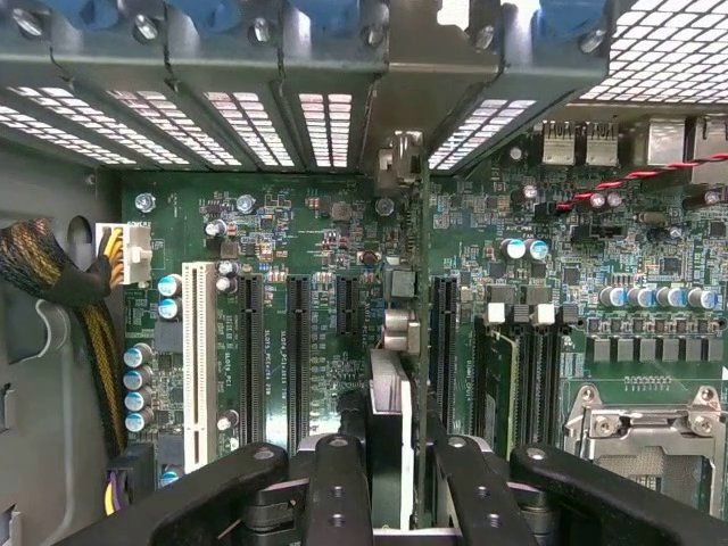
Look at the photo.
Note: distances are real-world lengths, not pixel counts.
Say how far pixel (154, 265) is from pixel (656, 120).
It comes to 0.207 m.
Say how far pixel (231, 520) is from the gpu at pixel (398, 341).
It comes to 0.070 m.
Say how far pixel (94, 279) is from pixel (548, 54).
It comes to 0.138 m.
